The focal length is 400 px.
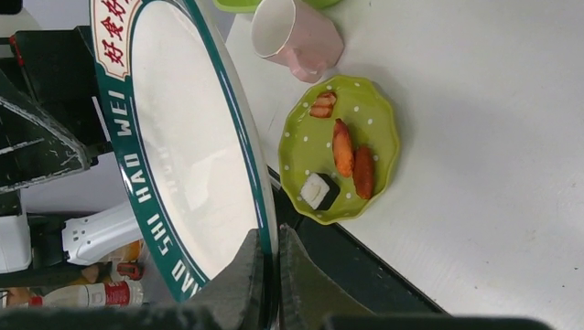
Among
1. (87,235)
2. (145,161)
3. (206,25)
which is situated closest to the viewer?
(206,25)

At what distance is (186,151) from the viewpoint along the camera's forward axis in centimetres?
19.6

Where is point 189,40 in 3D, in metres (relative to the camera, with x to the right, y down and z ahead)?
(-0.041, -0.050, 0.159)

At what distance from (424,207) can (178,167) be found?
32.7cm

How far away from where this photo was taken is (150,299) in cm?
86.7

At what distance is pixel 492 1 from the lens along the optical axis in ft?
1.41

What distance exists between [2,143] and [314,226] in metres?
0.40

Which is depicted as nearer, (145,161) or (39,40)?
(145,161)

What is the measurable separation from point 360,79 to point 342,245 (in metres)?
0.22

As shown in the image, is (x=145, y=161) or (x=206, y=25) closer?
(x=206, y=25)

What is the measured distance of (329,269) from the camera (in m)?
0.54

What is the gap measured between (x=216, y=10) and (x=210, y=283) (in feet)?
2.41

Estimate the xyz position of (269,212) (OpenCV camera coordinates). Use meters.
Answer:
(-0.007, 0.014, 0.115)

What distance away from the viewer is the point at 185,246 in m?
0.22

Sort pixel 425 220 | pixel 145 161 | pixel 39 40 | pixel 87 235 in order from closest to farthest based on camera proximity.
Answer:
1. pixel 145 161
2. pixel 39 40
3. pixel 425 220
4. pixel 87 235

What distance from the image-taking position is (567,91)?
37.3 centimetres

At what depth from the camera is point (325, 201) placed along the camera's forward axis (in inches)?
20.39

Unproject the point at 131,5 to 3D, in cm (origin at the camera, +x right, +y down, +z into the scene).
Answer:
(-7.3, -7.2, 18.1)

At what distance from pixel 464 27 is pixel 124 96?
0.38 meters

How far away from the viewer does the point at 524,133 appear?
0.39 metres

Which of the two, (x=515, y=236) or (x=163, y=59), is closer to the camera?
(x=163, y=59)

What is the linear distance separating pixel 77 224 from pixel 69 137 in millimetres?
408

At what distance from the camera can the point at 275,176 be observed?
0.63 metres
